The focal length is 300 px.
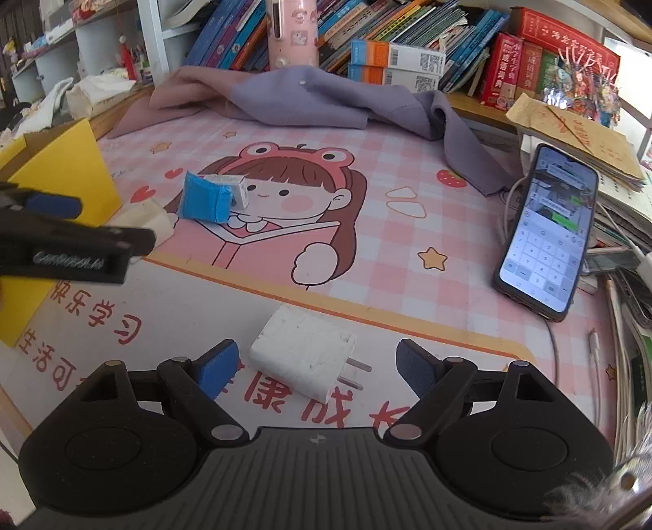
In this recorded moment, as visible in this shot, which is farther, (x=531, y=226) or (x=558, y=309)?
(x=531, y=226)

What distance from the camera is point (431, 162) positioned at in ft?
1.102

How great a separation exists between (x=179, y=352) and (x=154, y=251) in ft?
0.358

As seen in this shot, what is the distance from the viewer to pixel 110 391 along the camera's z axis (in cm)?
6.9

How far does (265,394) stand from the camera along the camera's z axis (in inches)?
6.79

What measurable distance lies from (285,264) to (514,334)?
18.6 cm

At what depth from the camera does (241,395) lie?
0.562 ft

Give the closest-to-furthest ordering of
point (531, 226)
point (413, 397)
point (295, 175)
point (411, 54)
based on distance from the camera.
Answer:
point (413, 397) → point (531, 226) → point (295, 175) → point (411, 54)

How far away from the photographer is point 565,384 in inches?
6.22

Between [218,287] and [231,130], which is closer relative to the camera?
[218,287]

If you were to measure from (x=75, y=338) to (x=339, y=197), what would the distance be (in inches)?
10.84

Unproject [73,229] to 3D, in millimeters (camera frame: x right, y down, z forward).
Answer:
(-109, -19, 104)

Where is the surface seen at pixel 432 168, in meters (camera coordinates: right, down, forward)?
(0.139, -0.122, 0.326)

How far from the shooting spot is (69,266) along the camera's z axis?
0.091m

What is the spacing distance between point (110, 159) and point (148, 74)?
14.09 inches

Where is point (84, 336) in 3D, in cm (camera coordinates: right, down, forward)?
(-18.8, 5.3, 19.3)

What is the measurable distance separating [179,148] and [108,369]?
1.287 ft

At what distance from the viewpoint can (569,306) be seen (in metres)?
0.181

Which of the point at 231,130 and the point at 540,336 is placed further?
the point at 231,130

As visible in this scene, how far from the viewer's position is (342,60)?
43.2 centimetres

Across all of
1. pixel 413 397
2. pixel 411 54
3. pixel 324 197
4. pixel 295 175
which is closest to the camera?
pixel 413 397

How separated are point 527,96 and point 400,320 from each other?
1.212ft

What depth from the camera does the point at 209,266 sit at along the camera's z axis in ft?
0.778
